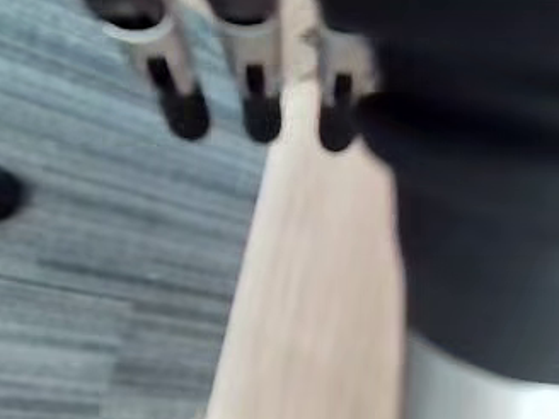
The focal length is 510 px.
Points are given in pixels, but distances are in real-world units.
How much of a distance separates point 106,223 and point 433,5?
0.569 metres

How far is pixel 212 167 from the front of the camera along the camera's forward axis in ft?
2.106

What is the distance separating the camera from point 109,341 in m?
0.587

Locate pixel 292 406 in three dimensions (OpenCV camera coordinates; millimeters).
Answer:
(15, 230, 595)

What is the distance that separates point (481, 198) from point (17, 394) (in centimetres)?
59.4

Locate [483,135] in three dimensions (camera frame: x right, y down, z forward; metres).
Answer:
(0.028, -0.010, 0.068)

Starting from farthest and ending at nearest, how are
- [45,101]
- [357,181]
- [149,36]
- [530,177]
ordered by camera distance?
[357,181]
[45,101]
[149,36]
[530,177]

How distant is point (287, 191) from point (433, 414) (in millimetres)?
524

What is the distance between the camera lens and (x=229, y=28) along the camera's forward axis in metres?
0.139

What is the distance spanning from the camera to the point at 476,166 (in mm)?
68

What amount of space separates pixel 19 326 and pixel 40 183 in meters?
0.148

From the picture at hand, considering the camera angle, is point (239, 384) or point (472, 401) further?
point (239, 384)

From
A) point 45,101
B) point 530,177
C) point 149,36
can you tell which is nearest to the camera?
point 530,177

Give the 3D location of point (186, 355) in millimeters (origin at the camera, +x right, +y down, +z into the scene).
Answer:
(-109, 173, 620)

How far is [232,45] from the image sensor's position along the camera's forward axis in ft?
0.482

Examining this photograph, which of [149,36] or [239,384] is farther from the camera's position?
[239,384]

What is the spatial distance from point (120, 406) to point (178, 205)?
236 millimetres

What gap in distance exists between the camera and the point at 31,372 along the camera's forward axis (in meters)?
0.555

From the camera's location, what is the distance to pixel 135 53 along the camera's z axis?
13.2cm

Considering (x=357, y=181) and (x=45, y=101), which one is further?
(x=357, y=181)

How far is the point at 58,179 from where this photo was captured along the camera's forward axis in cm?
57.6

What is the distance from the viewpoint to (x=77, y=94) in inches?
23.13

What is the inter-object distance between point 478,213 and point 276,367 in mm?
548
